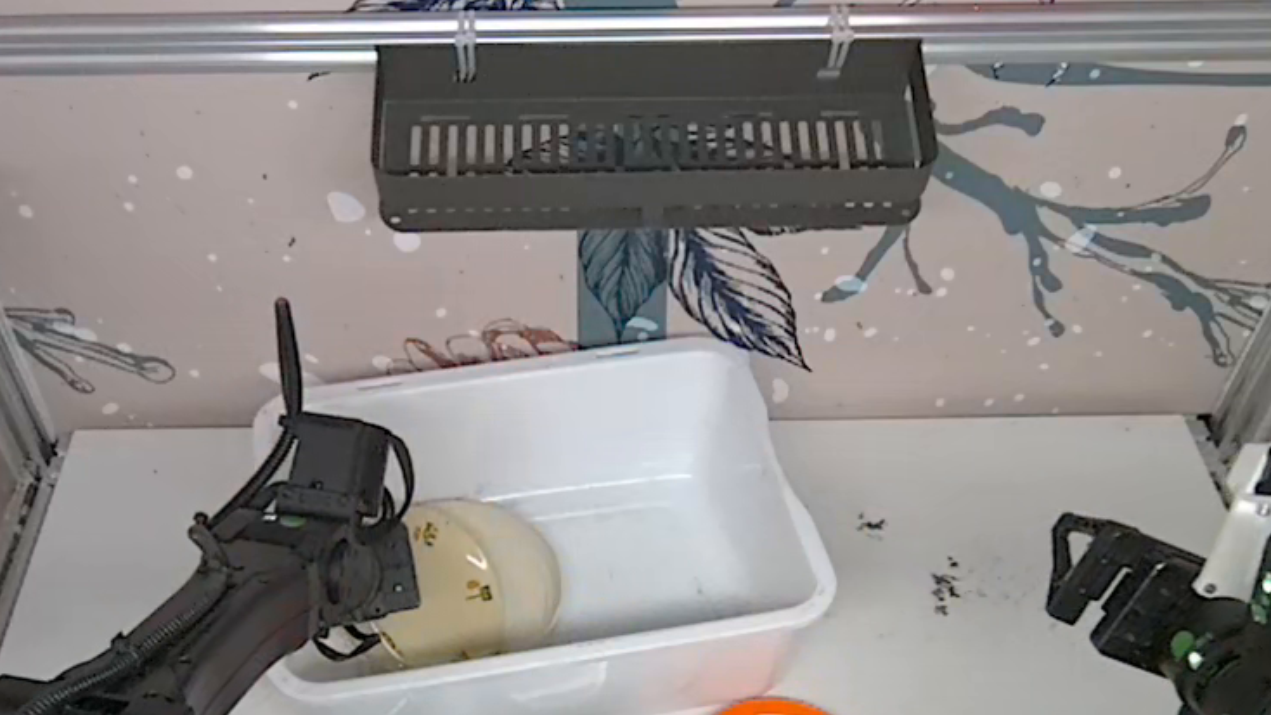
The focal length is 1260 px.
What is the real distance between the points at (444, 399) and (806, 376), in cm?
38.4
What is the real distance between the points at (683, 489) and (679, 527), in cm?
4.1
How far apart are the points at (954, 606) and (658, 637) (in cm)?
34.6
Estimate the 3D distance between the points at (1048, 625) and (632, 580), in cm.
36.4
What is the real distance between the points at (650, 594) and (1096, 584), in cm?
46.6
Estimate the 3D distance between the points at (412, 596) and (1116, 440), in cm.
75.2
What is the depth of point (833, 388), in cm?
126.1
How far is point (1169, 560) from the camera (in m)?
0.686
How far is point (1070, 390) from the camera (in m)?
1.271
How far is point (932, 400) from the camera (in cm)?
128.3
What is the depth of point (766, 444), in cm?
104.7
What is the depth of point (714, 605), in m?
1.112
